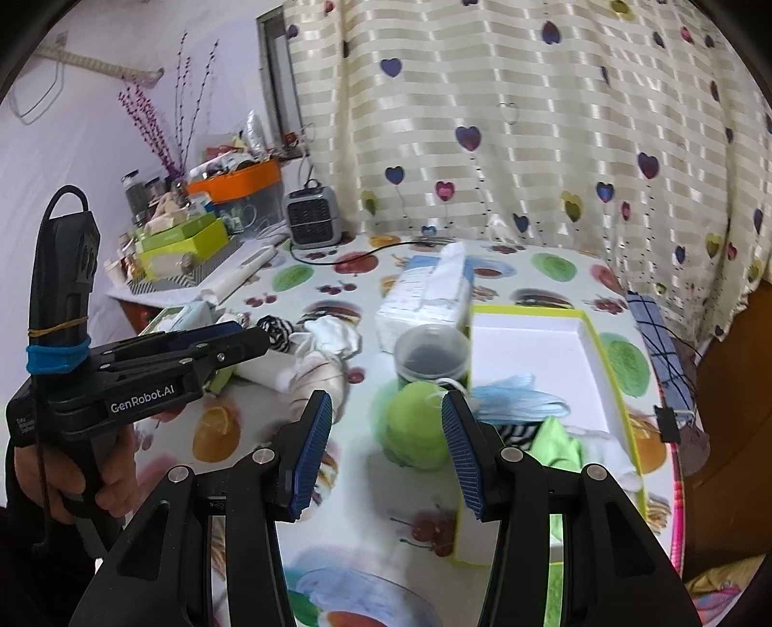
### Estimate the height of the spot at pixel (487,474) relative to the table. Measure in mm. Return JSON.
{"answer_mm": 161}

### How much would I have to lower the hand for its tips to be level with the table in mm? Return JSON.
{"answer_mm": 133}

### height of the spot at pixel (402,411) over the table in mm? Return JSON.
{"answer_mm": 60}

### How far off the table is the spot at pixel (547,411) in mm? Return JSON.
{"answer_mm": 53}

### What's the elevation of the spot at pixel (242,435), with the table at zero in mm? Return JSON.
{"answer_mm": 0}

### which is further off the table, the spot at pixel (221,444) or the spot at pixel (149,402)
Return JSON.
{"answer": "spot at pixel (149,402)"}

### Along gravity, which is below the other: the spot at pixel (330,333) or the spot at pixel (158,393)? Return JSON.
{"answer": "spot at pixel (330,333)"}

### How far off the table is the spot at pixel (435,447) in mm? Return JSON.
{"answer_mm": 43}

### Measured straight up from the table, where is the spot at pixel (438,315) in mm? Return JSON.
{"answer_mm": 64}

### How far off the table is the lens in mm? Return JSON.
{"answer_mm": 240}

